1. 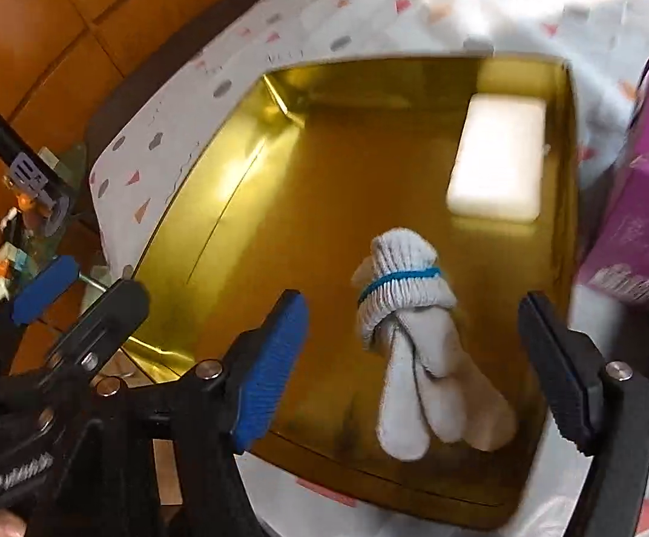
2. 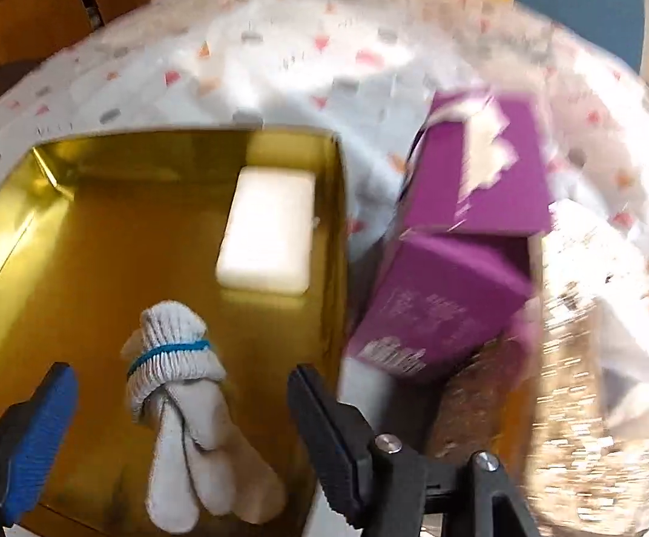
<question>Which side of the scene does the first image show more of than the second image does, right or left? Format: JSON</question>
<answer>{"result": "left"}</answer>
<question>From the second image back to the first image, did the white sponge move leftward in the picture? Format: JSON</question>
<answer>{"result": "no"}</answer>
